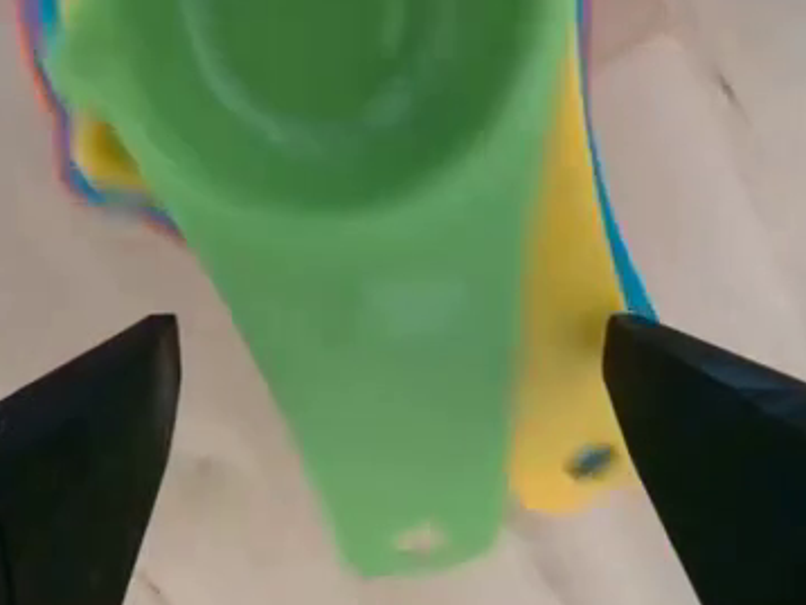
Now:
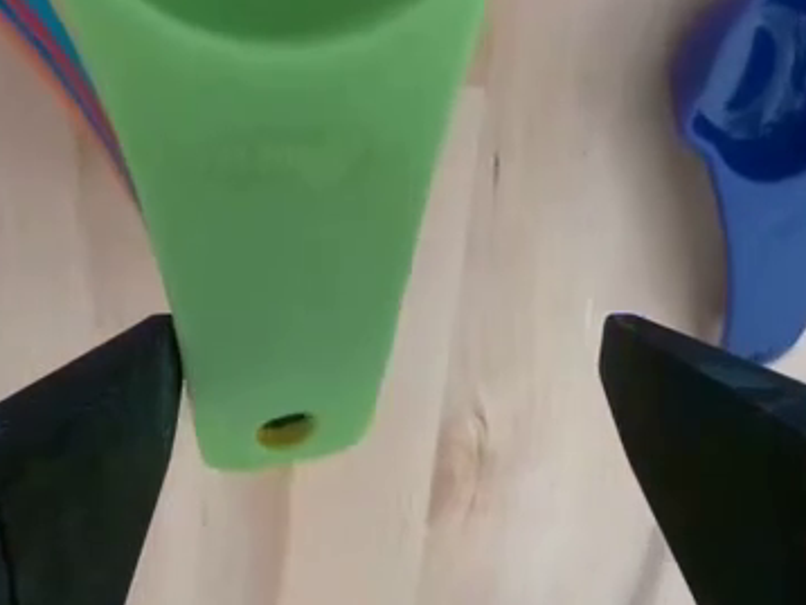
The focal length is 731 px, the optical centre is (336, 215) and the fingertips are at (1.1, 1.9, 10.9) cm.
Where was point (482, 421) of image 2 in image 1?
out of view
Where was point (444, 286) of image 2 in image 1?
[735, 222]
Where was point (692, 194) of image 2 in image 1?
out of view
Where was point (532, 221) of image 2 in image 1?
[803, 114]
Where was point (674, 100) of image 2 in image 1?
out of view
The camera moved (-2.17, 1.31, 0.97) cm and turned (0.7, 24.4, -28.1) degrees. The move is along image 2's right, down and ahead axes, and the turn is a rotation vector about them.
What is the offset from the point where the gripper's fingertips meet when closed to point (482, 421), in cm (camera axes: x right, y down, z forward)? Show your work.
Match in image 1: out of view, so can't triangulate
Estimated depth ≈ 21.3 cm
Right of the camera = (x − centre x) × depth / focal length = (482 − 336) × 21.3 / 731 = 4.3 cm
Down from the camera = (y − centre y) × depth / focal length = (421 − 215) × 21.3 / 731 = 6.0 cm
From the fingertips = (right, down, depth) − fingertips = (4.3, 6.0, 21.3) − (1.1, 1.9, 10.9) = (3.2, 4.1, 10.4) cm
Between the fingers? no
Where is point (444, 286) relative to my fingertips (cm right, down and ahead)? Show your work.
Match in image 1: (735, 222)
Lens distortion: small
With the camera's turn undone = (735, 222) rotated by (-0.7, -24.4, 28.1) degrees = (356, 325)
Parallax in x = 356 − 444 = -88 px
Pixels from centre = 356 − 336 = 20 px
Depth = (focal length × move right − pixels from centre × move ahead) / parallax = (731 × (-2.17) − 20 × 0.97) / (-88) = (-1586.27 − 19.4) / (-88) = -1605.67 / (-88) = 18.2 cm
Right of the camera = (x − centre x) × depth / focal length = (444 − 336) × 18.2 / 731 = 2.7 cm
Down from the camera = (y − centre y) × depth / focal length = (286 − 215) × 18.2 / 731 = 1.8 cm
From the fingertips = (right, down, depth) − fingertips = (2.7, 1.8, 18.2) − (1.1, 1.9, 10.9) = (1.6, -0.1, 7.3) cm
Between the fingers? no
